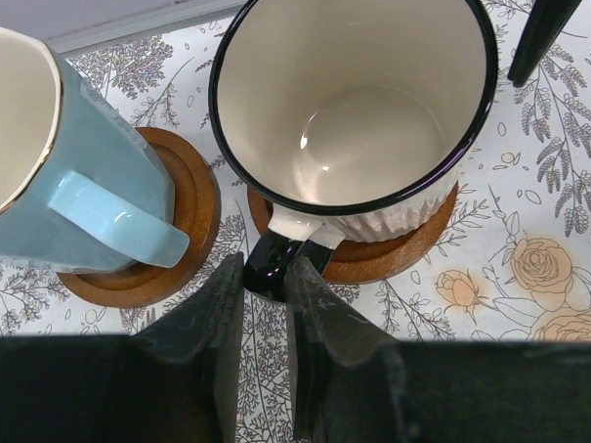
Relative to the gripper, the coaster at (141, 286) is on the left.
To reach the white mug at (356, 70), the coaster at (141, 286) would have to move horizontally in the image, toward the right.
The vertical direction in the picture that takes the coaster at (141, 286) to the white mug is up.
